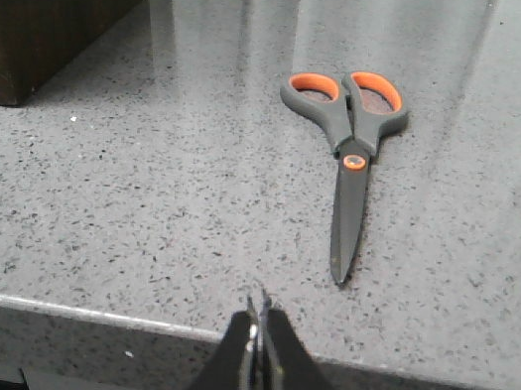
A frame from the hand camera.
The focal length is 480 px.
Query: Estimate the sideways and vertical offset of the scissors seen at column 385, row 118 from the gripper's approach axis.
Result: right by 7.3 cm, then up by 2.3 cm
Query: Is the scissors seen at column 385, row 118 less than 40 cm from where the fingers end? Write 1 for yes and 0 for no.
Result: 1
